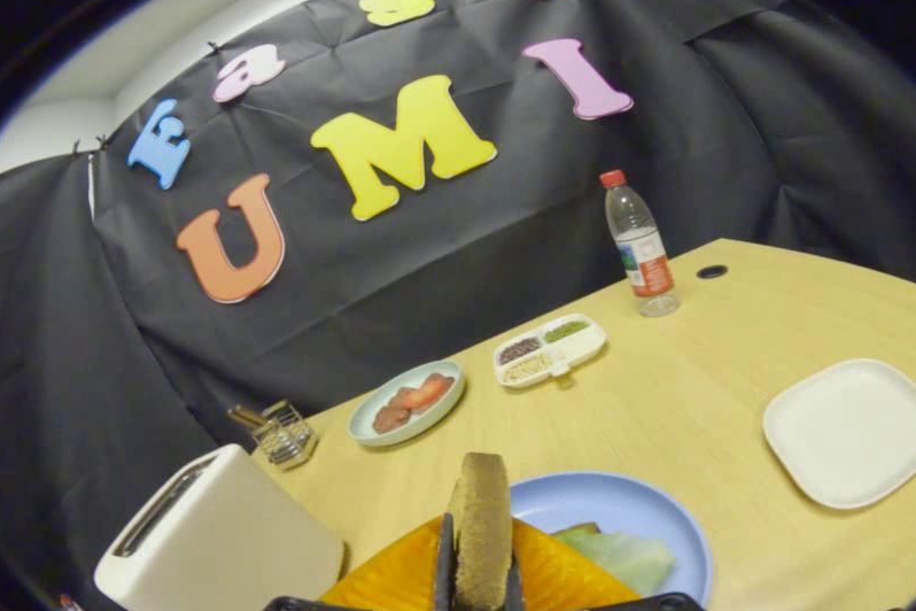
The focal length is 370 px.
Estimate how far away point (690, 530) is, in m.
0.160
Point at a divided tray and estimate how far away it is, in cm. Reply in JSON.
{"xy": [550, 349], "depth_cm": 52.3}
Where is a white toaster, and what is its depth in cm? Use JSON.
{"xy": [216, 547], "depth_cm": 15.8}
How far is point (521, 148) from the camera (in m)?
0.708
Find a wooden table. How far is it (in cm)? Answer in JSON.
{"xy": [715, 415], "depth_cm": 27.3}
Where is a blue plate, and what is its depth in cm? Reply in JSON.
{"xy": [646, 507], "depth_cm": 20.1}
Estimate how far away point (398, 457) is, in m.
0.444
